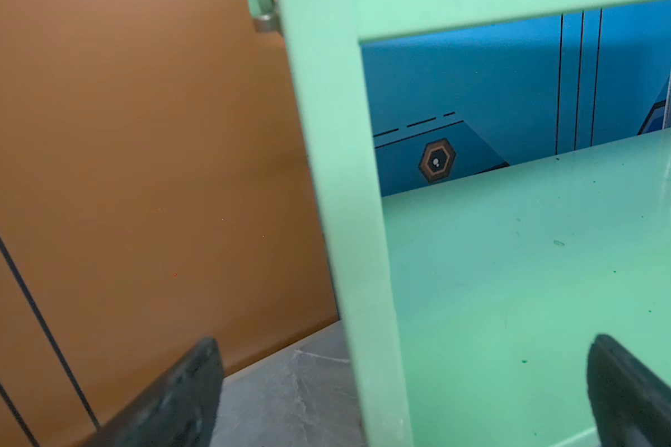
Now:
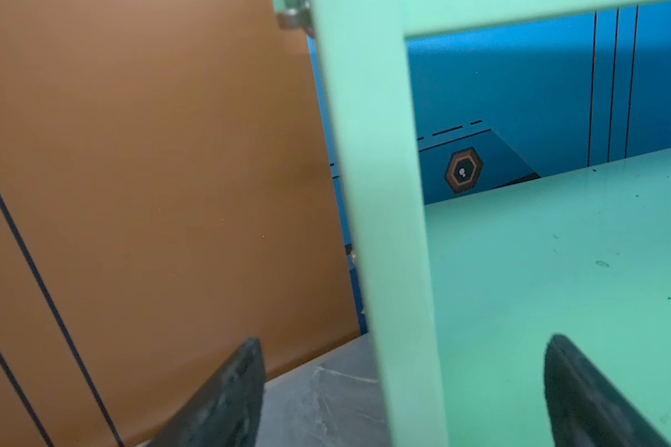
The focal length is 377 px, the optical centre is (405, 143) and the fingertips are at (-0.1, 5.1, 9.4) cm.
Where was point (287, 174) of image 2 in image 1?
[265, 165]
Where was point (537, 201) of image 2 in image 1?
[504, 188]
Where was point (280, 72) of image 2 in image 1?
[258, 67]
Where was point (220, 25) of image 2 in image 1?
[200, 22]
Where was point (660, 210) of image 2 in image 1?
[614, 194]
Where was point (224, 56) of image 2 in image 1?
[204, 52]
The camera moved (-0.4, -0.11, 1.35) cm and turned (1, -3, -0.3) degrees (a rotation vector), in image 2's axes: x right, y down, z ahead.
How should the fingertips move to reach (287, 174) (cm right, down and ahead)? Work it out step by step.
In image 1: (265, 165)
Lens distortion: small
With the camera's turn undone = (265, 165) rotated by (-1, 3, 0.3) degrees = (287, 170)
Disparity in y = 170 - 174 = -4 px, too small to triangulate
Depth ≈ 30.8 cm
Right of the camera = (x - centre x) * depth / focal length = (287 - 405) * 30.8 / 377 = -9.6 cm
Down from the camera = (y - centre y) * depth / focal length = (174 - 143) * 30.8 / 377 = 2.5 cm
Offset = (right, down, depth) - fingertips = (-9.6, 2.5, 30.8) - (-0.1, 5.1, 9.4) = (-9.5, -2.6, 21.4) cm
Between the fingers? no
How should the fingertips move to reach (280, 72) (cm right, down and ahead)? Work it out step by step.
In image 1: (258, 67)
Lens distortion: small
With the camera's turn undone = (258, 67) rotated by (-1, 3, 0.3) degrees = (281, 74)
Disparity in y = 74 - 72 = 2 px, too small to triangulate
Depth ≈ 28.5 cm
Right of the camera ≈ -9.5 cm
Down from the camera ≈ -5.0 cm
Offset = (right, down, depth) - fingertips = (-9.5, -5.0, 28.5) - (-0.1, 5.1, 9.4) = (-9.4, -10.1, 19.1) cm
Between the fingers? no
